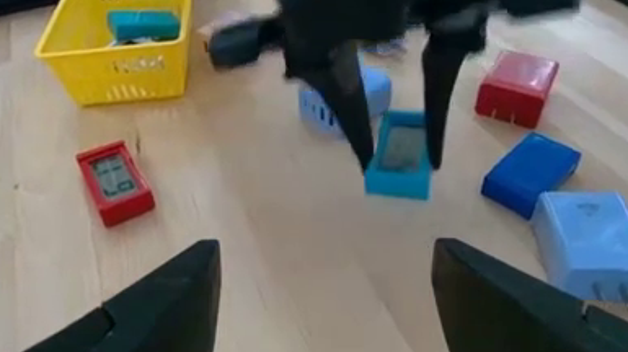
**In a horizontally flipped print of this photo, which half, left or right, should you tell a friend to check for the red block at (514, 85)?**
left

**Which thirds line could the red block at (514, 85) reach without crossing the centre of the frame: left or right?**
right

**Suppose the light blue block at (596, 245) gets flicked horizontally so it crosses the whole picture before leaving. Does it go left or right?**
left

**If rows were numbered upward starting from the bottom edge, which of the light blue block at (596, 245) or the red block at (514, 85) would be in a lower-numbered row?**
the light blue block

